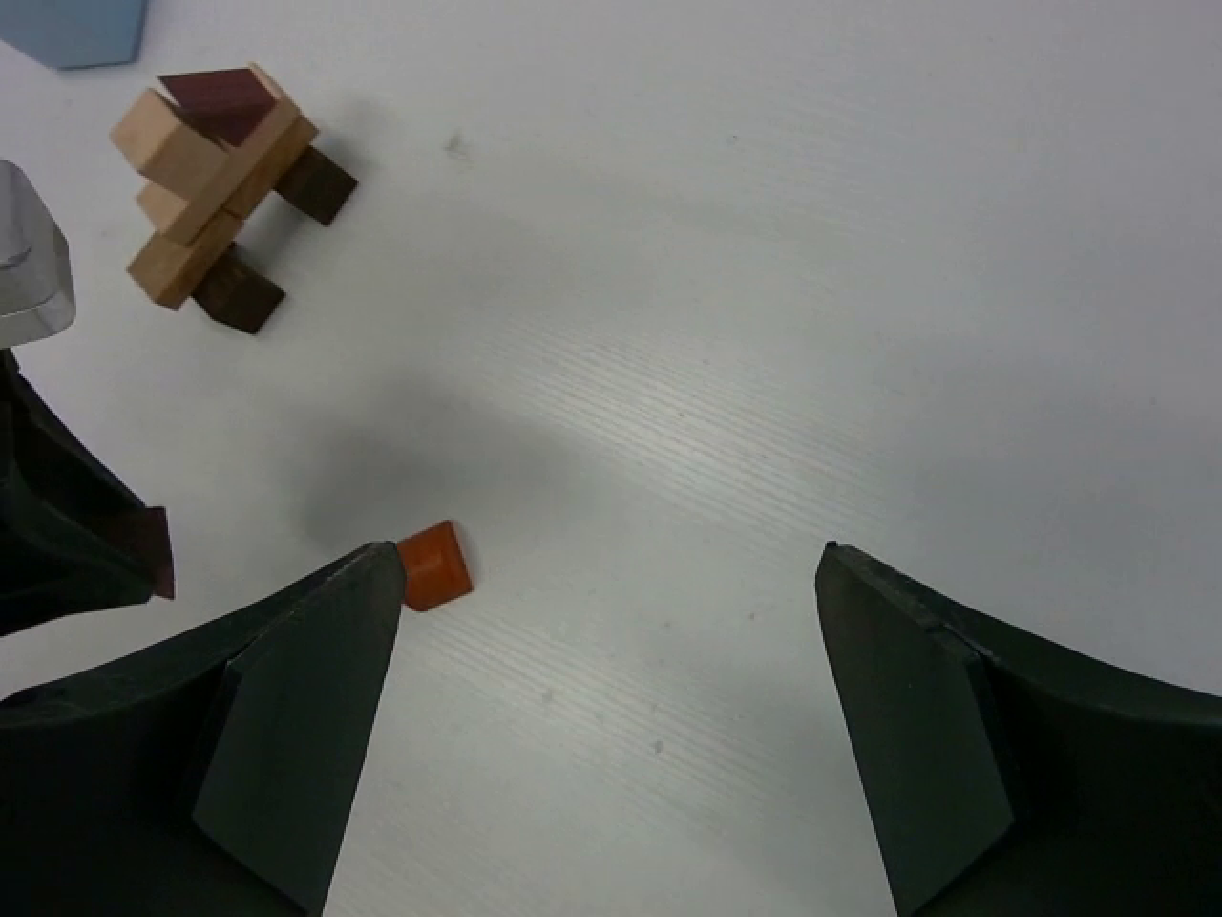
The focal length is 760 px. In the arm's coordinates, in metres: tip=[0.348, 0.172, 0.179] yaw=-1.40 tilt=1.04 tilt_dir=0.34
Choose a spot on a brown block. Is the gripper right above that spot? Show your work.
Brown block: pixel (172, 153)
Spot straight below the gripper: (728, 568)
Error right in the picture ≈ -0.228 m
Error up in the picture ≈ 0.181 m
Picture right, in the arm's axes = (cos(yaw), sin(yaw)) = (cos(-1.40), sin(-1.40)) = (0.170, -0.985)
Picture up, in the arm's axes = (-sin(yaw), cos(yaw)) = (0.985, 0.170)
Move = error right × picture right + error up × picture up = -0.228 × (0.170, -0.985) + 0.181 × (0.985, 0.170) = (0.140, 0.255) m
Goal = tip + move = (0.348, 0.172) + (0.140, 0.255) = (0.488, 0.427) m
Length of the move = √(0.140² + 0.255²) = 0.291 m
Lined up (within 0.02 m)? 0.291 ≥ 0.02, so no
